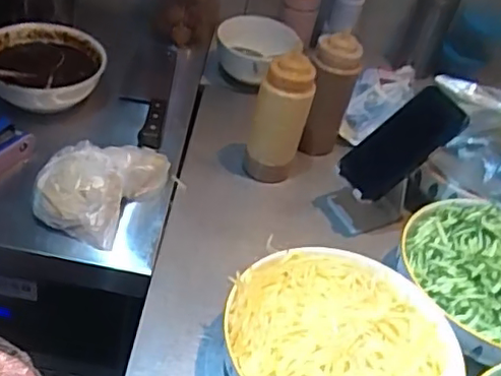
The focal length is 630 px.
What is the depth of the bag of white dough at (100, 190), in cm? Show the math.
Endpoints: (33, 188), (164, 187)
Actual span ≈ 15.8 cm
Span in the image = √((164 - 33)² + (188 - 187)²) = 131 px
Depth = focal length × actual span / span in the image = 630 × 15.8 / 131 = 76.0 cm
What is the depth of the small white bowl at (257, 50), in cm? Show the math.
Endpoints: (217, 47), (302, 47)
Actual span ≈ 13.9 cm
Span in the image = 302 - 217 = 85 px
Depth = focal length × actual span / span in the image = 630 × 13.9 / 85 = 103.0 cm
